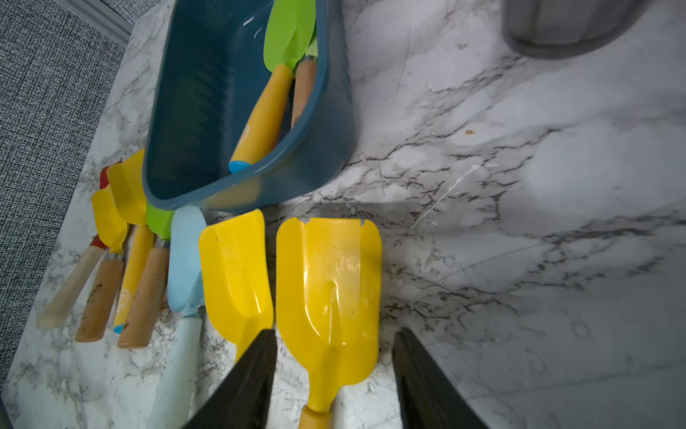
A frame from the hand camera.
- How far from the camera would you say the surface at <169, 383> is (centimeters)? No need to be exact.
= 18
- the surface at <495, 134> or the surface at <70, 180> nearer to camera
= surface at <495, 134>
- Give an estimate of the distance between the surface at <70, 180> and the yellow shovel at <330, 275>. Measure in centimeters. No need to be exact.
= 70
